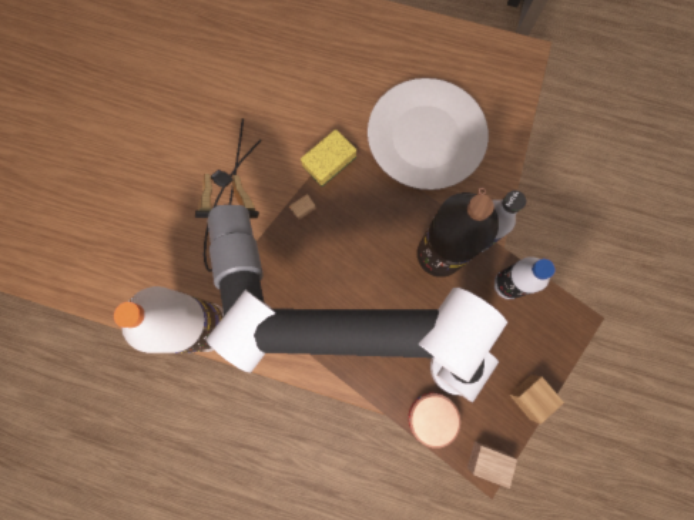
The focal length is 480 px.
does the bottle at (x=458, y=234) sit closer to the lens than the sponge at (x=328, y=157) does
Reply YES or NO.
YES

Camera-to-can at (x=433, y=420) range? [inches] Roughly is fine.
32 in from the camera.

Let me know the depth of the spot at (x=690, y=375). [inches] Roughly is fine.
Around 60 in.

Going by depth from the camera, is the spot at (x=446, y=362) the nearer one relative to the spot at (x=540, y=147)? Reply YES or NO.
YES

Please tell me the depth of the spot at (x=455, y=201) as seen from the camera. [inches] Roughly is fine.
Depth: 26 in.

